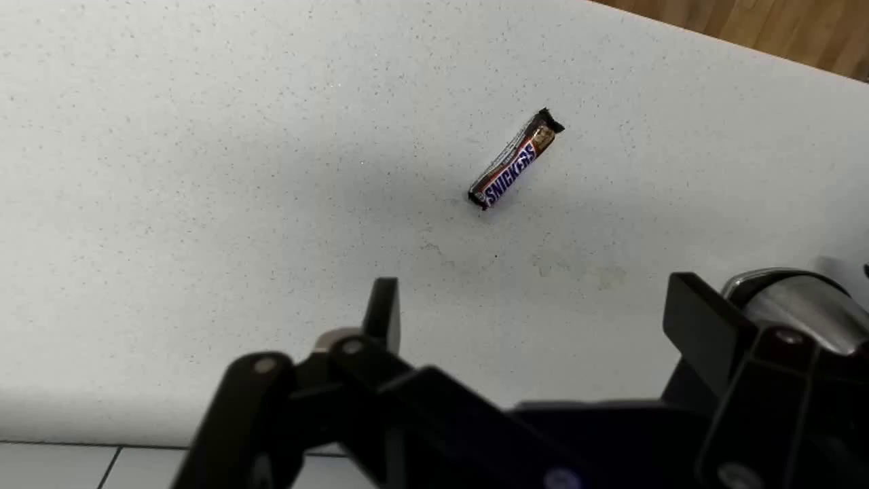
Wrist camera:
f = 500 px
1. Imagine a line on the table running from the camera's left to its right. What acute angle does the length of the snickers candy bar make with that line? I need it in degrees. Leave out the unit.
46
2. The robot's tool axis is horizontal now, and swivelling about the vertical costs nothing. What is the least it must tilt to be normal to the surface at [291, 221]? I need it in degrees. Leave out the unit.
90
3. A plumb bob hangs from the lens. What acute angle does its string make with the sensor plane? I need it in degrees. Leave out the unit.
63
